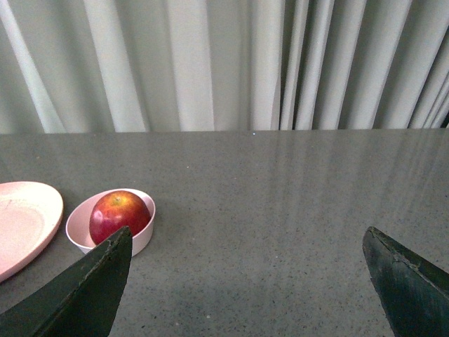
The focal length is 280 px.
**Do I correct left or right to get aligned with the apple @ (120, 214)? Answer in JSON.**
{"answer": "left"}

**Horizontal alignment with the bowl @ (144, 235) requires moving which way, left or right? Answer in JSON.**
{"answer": "left"}

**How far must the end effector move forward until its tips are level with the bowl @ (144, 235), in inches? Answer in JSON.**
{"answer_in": 8.2}

